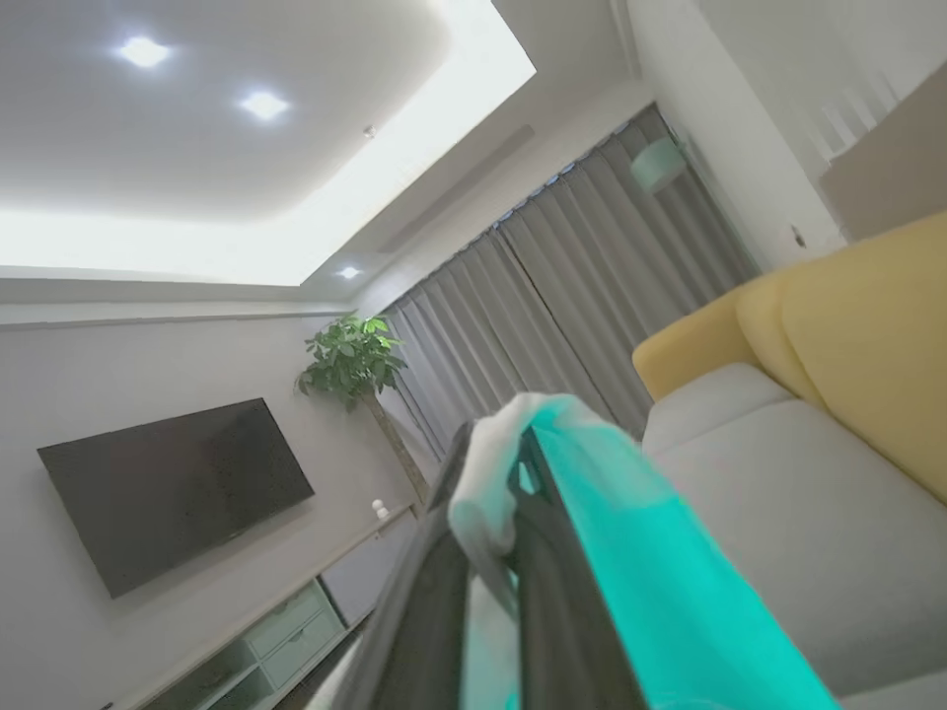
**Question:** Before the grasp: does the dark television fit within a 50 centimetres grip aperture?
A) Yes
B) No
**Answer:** B

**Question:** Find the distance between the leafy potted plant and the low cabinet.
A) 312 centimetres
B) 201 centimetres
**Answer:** B

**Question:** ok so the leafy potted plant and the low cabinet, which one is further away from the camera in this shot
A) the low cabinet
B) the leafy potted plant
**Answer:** B

